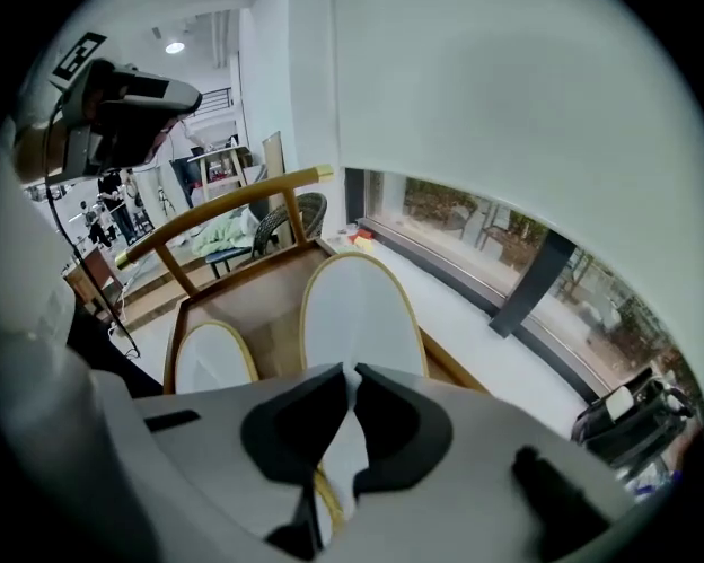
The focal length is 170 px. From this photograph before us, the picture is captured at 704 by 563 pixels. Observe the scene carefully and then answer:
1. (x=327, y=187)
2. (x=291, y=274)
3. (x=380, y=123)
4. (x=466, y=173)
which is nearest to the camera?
(x=291, y=274)

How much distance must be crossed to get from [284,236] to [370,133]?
3.550 ft

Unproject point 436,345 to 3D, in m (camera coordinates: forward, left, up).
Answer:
(0.151, -0.082, -0.063)

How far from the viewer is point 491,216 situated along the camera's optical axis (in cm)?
54.3

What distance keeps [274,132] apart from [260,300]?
1218 mm

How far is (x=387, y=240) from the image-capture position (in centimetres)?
86.0

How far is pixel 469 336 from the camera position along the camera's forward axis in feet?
1.557

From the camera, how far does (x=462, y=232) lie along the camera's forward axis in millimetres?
693

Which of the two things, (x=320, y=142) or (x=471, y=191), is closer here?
(x=471, y=191)

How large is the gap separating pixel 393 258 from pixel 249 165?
2.582 m

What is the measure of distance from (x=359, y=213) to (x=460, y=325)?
0.826 metres

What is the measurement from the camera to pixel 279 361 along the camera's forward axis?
172mm

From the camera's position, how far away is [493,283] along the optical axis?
0.561 metres

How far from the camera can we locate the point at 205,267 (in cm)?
137.9

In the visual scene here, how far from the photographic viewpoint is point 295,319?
21.1 centimetres

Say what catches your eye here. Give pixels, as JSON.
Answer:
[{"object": "held slipper", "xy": [361, 308]}]

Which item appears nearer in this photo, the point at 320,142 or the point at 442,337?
the point at 442,337

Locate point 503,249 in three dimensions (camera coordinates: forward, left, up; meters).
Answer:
(0.548, -0.612, 0.128)
